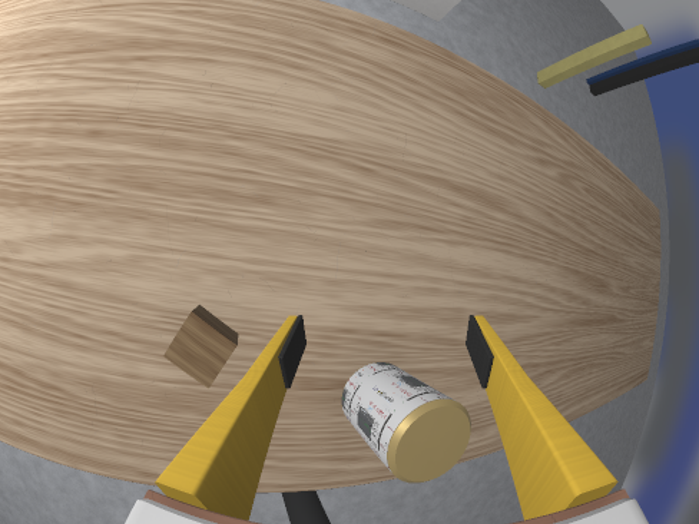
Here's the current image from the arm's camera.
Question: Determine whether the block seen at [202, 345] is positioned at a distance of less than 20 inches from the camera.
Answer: Yes.

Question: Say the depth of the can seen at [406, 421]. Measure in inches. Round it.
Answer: 7 inches.

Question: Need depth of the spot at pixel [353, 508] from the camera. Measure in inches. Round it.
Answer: 41 inches.

